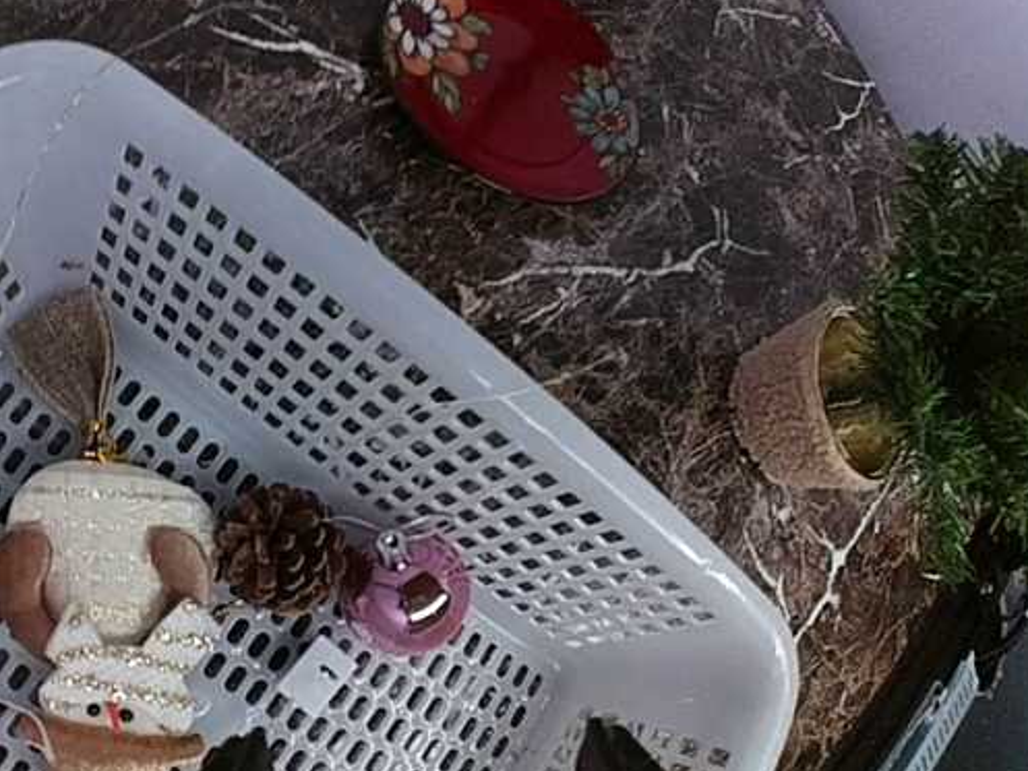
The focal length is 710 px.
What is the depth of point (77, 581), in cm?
21.3
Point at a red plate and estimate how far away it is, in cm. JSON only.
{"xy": [499, 67], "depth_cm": 35.6}
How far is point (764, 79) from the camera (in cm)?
48.0
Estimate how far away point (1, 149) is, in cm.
17.5
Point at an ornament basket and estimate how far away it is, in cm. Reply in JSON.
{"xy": [284, 356], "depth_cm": 22.6}
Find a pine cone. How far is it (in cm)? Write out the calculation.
Position in the image: (278, 540)
Endpoints: (281, 484), (281, 612)
Size in the image = 612 - 484 = 128 px
Real size: about 4.4 cm
Distance from the camera = focal length * real size / size in the image = 710 * 4.4 / 128 = 24.4 cm
